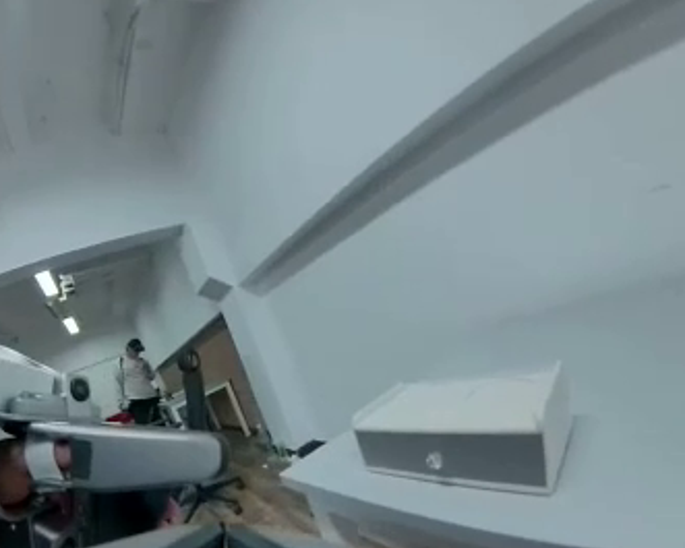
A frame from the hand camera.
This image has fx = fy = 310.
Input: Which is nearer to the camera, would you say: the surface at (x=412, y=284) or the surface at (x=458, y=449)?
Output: The surface at (x=458, y=449)
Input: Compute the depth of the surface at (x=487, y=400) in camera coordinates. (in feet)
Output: 1.1 feet
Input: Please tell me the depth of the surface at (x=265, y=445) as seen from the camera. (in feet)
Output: 8.0 feet
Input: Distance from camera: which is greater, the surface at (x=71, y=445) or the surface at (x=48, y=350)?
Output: The surface at (x=48, y=350)
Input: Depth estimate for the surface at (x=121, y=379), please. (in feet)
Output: 8.9 feet
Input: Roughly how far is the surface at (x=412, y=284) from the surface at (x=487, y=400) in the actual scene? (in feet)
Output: 3.6 feet
